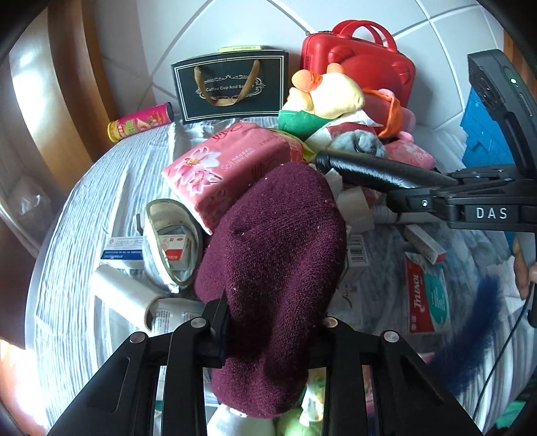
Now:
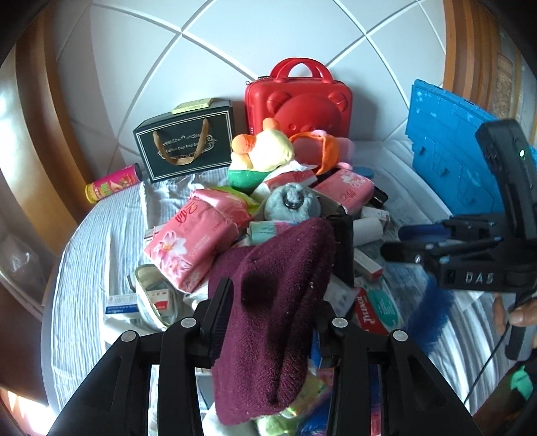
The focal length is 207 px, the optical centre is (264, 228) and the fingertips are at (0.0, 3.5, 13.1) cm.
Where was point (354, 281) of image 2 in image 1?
[414, 256]
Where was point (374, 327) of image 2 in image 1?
[422, 316]
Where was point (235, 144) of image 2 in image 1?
[297, 79]
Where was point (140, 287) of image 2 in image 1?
[150, 228]
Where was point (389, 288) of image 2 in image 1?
[445, 279]
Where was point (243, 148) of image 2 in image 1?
[307, 84]
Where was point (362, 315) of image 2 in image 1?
[414, 297]
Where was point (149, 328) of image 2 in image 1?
[153, 284]
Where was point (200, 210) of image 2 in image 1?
[245, 128]
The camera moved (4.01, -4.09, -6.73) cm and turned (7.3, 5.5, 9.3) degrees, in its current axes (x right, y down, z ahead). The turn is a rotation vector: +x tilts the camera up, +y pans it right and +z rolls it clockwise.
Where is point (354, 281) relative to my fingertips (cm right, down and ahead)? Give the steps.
Same point in image 1: (414, 256)
Lens distortion: too large to triangulate
Depth by eye ≈ 28.7 cm
Right of the camera ≈ 13.7 cm
Down from the camera ≈ 8.0 cm
Offset = (right, down, depth) - fingertips = (13.7, 8.0, 28.7) - (0.0, 3.5, 13.1) = (13.7, 4.5, 15.6) cm
Between the fingers? no
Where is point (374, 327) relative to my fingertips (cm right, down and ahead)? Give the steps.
Same point in image 1: (422, 316)
Lens distortion: too large to triangulate
Depth by eye ≈ 23.3 cm
Right of the camera ≈ 15.1 cm
Down from the camera ≈ 13.6 cm
Offset = (right, down, depth) - fingertips = (15.1, 13.6, 23.3) - (0.0, 3.5, 13.1) = (15.1, 10.1, 10.2) cm
Between the fingers? no
